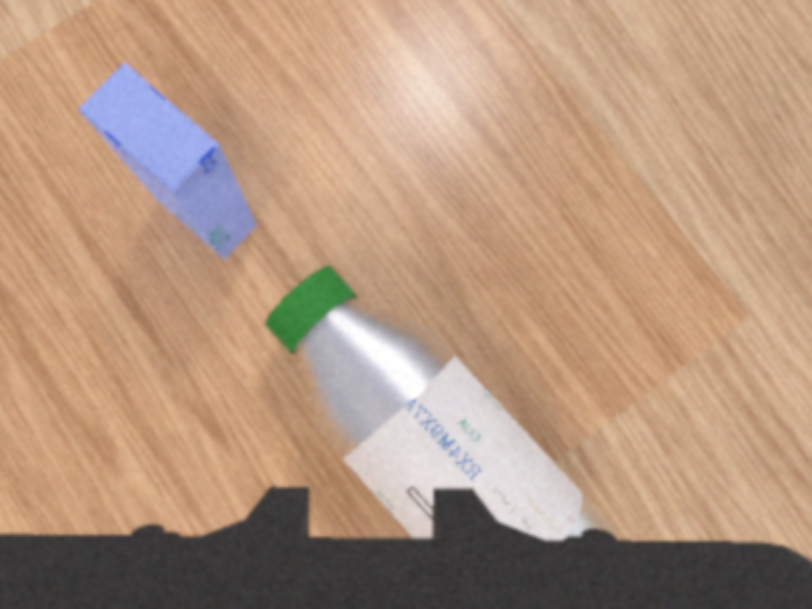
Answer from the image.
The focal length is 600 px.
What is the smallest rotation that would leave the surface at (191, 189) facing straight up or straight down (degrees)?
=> 89 deg
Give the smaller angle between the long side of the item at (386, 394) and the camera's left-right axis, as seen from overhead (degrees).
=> 47 deg
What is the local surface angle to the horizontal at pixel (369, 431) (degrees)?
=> 32 deg
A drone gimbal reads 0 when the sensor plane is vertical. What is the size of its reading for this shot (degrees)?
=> 78 deg
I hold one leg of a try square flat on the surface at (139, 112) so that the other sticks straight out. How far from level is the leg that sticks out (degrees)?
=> 90 deg
